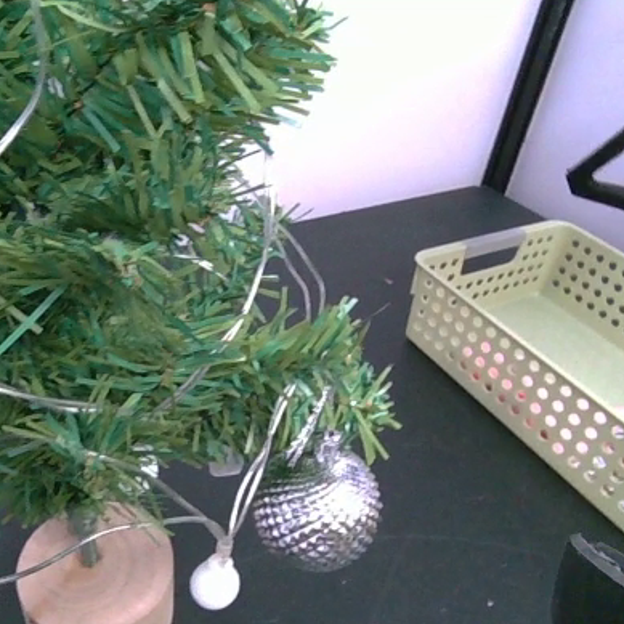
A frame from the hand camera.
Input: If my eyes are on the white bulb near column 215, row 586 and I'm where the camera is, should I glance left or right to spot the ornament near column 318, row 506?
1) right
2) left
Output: 1
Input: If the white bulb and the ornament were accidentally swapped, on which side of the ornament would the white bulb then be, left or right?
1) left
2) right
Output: 2
